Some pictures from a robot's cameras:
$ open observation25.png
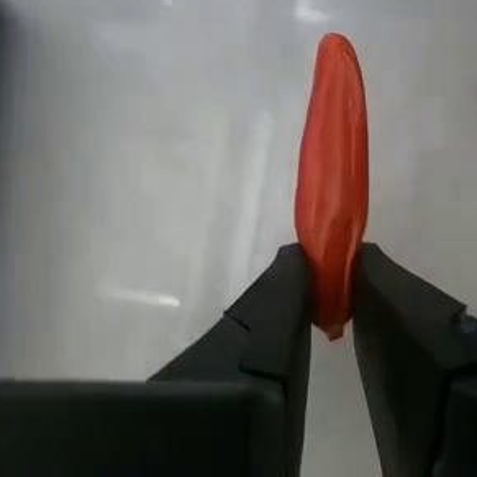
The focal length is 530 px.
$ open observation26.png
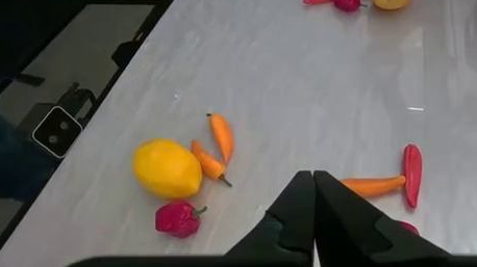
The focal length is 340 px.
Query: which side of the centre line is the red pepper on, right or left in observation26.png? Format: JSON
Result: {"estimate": "right"}
